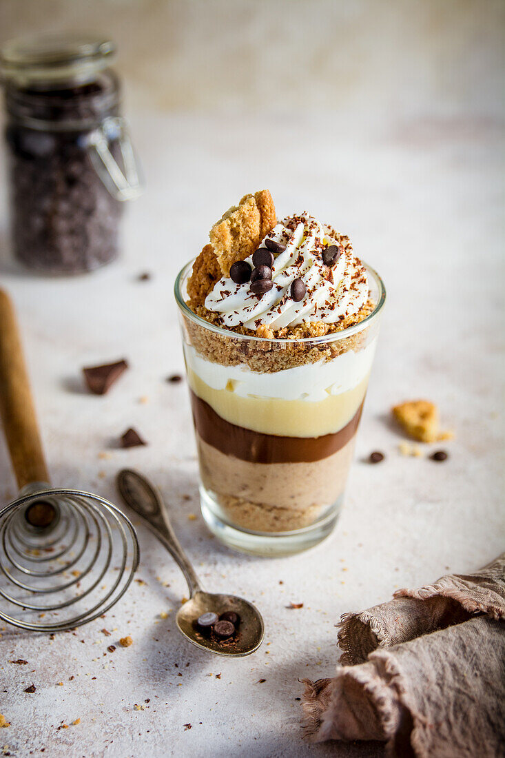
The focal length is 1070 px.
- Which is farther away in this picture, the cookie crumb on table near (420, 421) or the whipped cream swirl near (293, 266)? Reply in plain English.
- The farther one is the cookie crumb on table.
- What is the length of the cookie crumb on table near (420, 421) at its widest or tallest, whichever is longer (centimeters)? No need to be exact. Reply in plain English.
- around 3 centimeters
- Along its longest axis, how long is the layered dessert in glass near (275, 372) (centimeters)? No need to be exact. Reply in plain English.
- Somewhere around 13 centimeters.
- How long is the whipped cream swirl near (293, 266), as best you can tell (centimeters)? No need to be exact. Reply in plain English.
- 6 centimeters.
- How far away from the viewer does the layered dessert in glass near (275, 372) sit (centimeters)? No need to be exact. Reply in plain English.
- Roughly 38 centimeters from the viewpoint.
